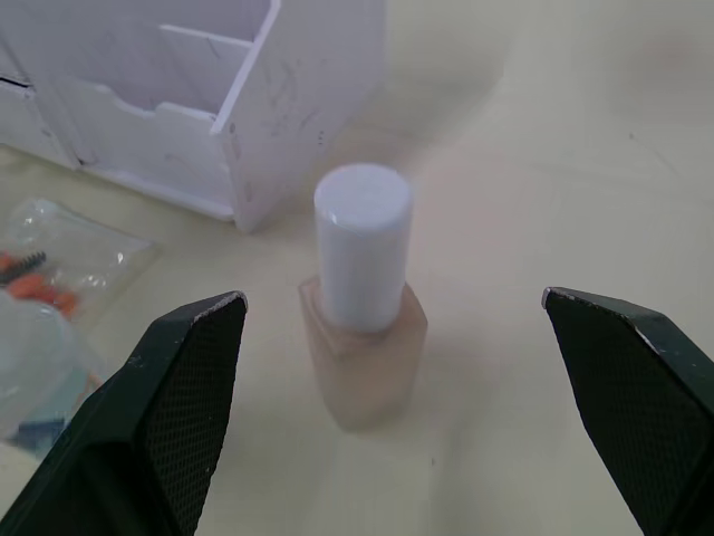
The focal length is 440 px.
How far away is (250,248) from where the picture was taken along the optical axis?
0.774ft

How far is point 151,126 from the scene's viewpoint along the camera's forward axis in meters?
0.215

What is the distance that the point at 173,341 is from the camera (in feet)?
0.225

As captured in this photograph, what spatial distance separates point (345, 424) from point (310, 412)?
1.5 cm

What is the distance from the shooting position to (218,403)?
81 millimetres

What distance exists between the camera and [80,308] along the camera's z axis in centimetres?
21.2

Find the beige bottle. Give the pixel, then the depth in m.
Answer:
[363,314], 0.119 m

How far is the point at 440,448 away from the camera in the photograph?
0.552ft

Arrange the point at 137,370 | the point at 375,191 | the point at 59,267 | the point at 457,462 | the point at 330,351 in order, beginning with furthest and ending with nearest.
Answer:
the point at 59,267
the point at 457,462
the point at 330,351
the point at 375,191
the point at 137,370

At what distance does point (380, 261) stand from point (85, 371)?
0.287 ft

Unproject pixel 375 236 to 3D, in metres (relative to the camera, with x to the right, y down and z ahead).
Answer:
(0.004, -0.006, 0.099)

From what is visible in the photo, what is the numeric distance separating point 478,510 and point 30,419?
0.461 ft

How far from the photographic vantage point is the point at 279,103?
0.731 ft

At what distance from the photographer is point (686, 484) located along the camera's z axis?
60 millimetres

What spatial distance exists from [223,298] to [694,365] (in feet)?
0.276

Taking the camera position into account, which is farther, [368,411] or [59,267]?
[59,267]

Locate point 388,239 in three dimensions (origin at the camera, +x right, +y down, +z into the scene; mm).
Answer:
(7, -5, 102)

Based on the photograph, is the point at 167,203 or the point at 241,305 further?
the point at 167,203
